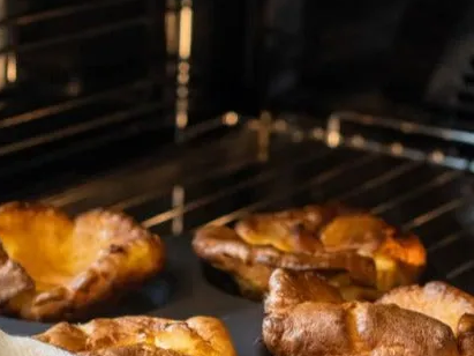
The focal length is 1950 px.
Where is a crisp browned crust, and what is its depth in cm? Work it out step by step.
Pixel: (315, 247)
Endpoints: (193, 243), (423, 257)
Size in the image = √((423 − 193)² + (257 − 243)²) = 230 px
True size ≈ 10.5 cm
Depth = focal length × true size ÷ size in the image = 1950 × 10.5 ÷ 230 = 89.0 cm
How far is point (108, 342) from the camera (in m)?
0.789
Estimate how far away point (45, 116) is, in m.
1.013
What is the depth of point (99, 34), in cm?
102.9
